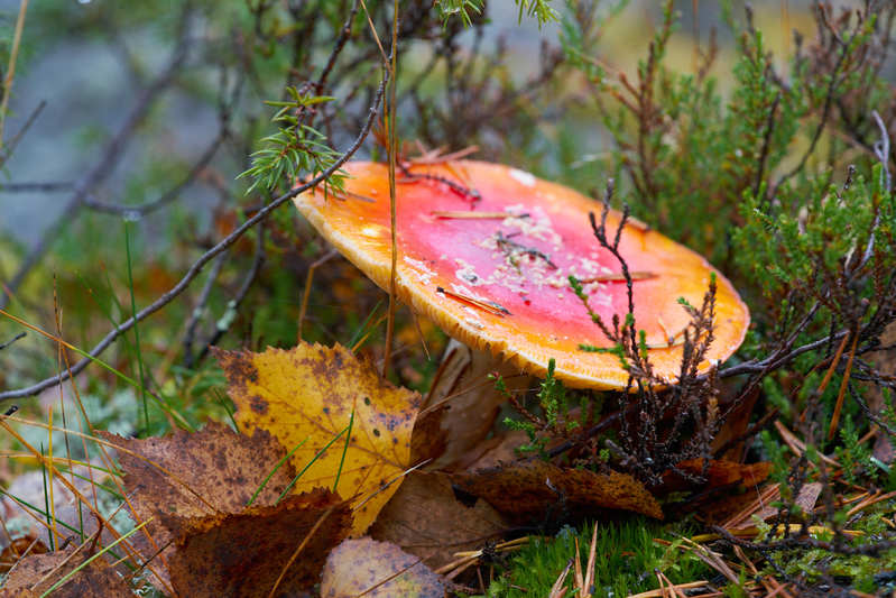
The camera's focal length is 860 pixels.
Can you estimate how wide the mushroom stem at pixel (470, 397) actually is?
1.9 cm
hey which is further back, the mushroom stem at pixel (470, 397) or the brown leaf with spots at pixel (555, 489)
the mushroom stem
